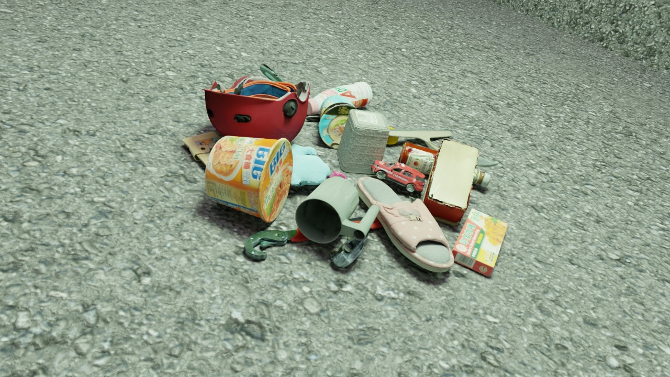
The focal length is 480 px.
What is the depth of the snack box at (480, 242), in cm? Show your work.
Endpoints: (492, 216), (468, 268)
Actual span ≈ 10.8 cm
Apparent span = √((492 - 468)² + (268 - 216)²) = 57 px
Depth = focal length × actual span / apparent span = 480 × 10.8 / 57 = 90.9 cm
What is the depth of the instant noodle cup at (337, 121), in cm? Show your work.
Endpoints: (346, 97), (325, 144)
Actual span ≈ 12.2 cm
Apparent span = √((346 - 325)² + (144 - 97)²) = 51 px
Depth = focal length × actual span / apparent span = 480 × 12.2 / 51 = 114.8 cm
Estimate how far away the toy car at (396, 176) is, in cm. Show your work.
Endpoints: (372, 163), (424, 185)
Actual span ≈ 11.8 cm
Apparent span = √((424 - 372)² + (185 - 163)²) = 56 px
Depth = focal length × actual span / apparent span = 480 × 11.8 / 56 = 101.1 cm
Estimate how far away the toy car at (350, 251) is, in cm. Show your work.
Endpoints: (335, 266), (365, 238)
Actual span ≈ 7.0 cm
Apparent span = √((365 - 335)² + (266 - 238)²) = 41 px
Depth = focal length × actual span / apparent span = 480 × 7.0 / 41 = 82.0 cm
